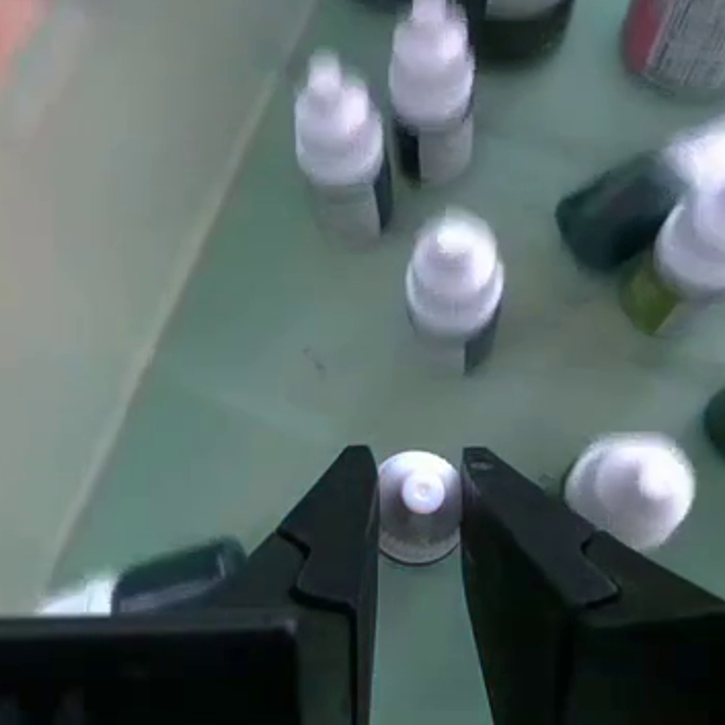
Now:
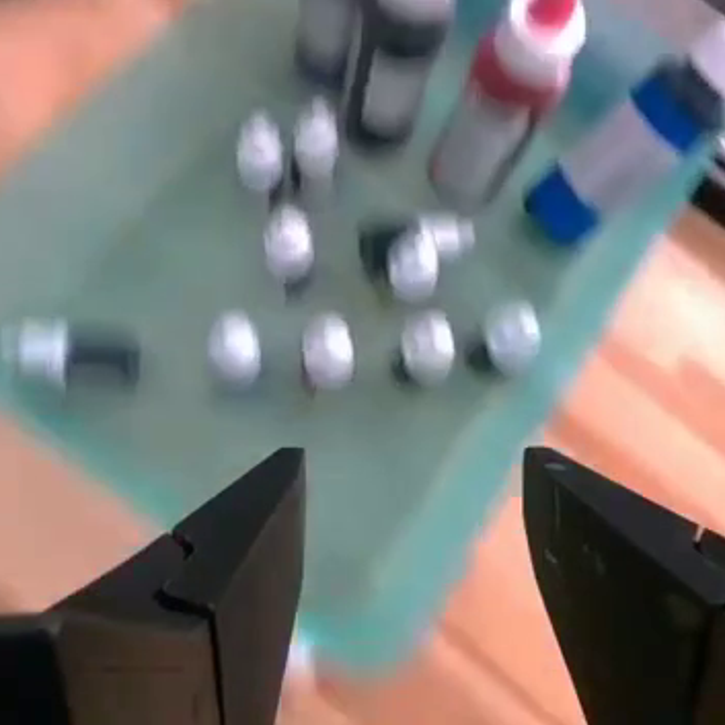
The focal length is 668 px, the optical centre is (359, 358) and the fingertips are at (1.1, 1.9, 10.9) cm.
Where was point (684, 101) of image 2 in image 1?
out of view
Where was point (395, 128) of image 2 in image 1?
[546, 5]
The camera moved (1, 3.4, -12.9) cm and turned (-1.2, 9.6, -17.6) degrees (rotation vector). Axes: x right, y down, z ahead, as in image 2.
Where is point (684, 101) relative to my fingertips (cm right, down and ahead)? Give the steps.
Match in image 1: out of view, so can't triangulate
Estimated depth ≈ 24.0 cm
Right of the camera = (x - centre x) * depth / focal length = (684 - 359) * 24.0 / 668 = 11.7 cm
Down from the camera = (y - centre y) * depth / focal length = (101 - 358) * 24.0 / 668 = -9.2 cm
From the fingertips = (right, down, depth) - fingertips = (11.7, -9.2, 24.0) - (1.1, 1.9, 10.9) = (10.6, -11.1, 13.1) cm
Between the fingers? no
